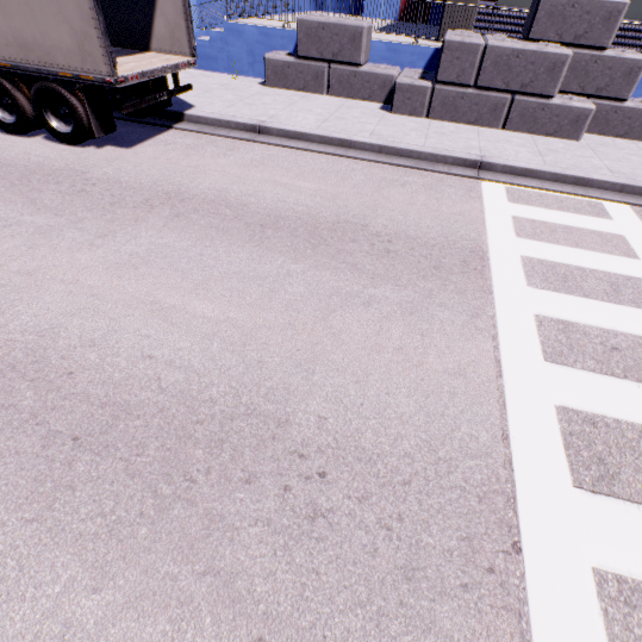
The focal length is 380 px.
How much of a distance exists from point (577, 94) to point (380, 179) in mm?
6797

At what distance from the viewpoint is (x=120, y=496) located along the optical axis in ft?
9.10

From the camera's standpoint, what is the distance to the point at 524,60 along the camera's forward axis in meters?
8.80

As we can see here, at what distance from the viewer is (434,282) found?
16.2 feet

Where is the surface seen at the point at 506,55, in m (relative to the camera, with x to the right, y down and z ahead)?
(4.44, -6.33, 8.84)

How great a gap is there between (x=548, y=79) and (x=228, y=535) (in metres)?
11.4

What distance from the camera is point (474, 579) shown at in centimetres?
246

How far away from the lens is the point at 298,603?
2339mm

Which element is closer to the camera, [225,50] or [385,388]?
[385,388]

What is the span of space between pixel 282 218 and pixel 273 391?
11.0ft

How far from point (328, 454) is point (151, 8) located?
32.4ft

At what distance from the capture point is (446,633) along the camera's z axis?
225cm

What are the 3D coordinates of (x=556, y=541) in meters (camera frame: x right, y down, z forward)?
(1.68, 1.56, 2.64)

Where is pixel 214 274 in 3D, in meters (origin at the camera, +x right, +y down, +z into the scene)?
(-1.31, -0.58, 4.80)

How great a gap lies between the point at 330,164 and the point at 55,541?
7.34m

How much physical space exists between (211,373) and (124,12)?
360 inches

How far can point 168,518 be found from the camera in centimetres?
267

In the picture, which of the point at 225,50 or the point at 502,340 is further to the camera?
the point at 225,50

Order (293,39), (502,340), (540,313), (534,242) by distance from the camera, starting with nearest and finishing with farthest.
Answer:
(502,340)
(540,313)
(534,242)
(293,39)

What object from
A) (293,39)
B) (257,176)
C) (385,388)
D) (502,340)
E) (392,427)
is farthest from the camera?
(293,39)

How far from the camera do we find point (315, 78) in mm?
11200

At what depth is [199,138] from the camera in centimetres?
857

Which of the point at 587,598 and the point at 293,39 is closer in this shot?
the point at 587,598
